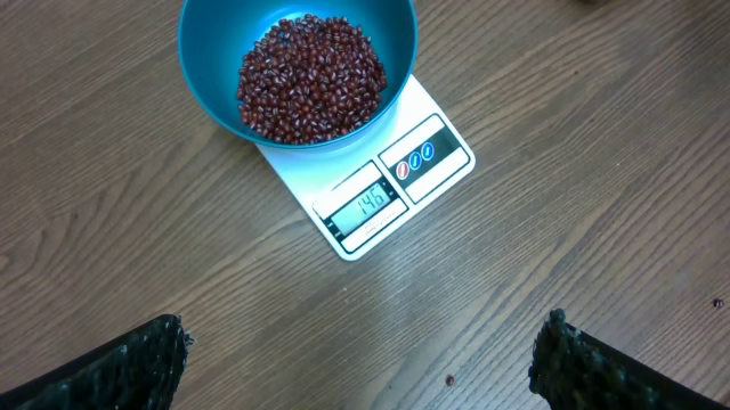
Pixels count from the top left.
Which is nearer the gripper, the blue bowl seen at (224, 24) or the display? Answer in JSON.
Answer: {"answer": "display"}
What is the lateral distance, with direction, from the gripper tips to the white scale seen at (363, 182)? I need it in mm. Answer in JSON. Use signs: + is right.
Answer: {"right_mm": -3}
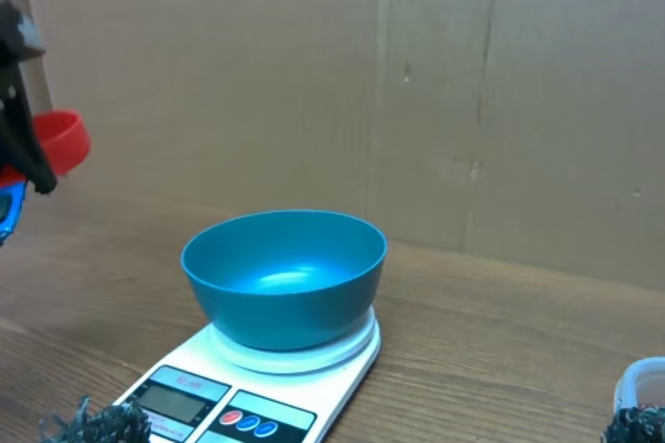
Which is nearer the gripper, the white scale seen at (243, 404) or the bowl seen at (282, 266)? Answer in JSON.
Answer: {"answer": "white scale"}
